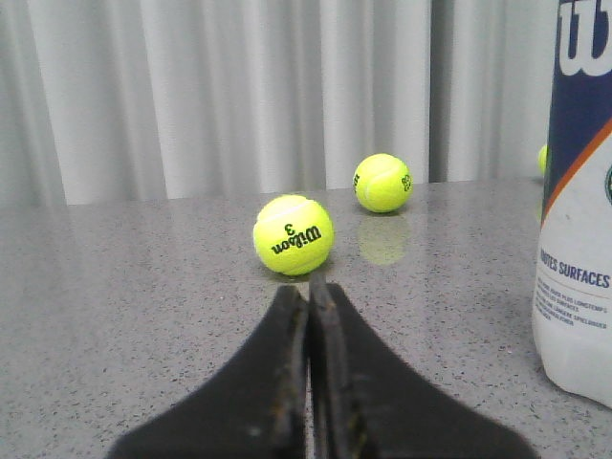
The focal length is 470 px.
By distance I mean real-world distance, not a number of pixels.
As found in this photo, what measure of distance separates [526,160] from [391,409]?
70.1cm

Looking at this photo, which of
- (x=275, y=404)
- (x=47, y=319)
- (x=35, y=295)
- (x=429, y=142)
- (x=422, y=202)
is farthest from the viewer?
(x=429, y=142)

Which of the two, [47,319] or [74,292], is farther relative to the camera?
[74,292]

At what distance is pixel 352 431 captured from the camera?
0.220 feet

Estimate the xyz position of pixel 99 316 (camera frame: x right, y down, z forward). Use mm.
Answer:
(-158, 82, 360)

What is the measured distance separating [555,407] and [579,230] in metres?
0.092

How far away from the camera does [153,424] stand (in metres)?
0.060

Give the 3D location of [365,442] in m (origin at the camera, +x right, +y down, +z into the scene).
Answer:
(0.008, 0.030, 0.060)

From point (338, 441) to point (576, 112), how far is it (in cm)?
18.9

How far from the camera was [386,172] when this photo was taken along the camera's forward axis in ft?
1.718

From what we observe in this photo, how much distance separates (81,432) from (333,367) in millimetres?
216

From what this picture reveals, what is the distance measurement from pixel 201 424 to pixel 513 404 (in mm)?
228

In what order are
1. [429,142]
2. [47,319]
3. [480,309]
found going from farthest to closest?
[429,142] > [47,319] > [480,309]

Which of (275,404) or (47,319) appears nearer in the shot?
(275,404)

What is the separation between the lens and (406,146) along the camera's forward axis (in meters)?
0.671

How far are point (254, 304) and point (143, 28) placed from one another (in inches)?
16.91

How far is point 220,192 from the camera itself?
706 mm

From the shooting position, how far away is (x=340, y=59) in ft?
2.047

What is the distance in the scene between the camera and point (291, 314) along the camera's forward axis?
10.2cm

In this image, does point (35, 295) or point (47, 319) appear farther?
point (35, 295)

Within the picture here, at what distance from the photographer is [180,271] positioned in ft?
1.415

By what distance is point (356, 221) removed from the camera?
1.741 ft

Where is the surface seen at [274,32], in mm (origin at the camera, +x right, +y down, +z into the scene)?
(-42, -230, 618)
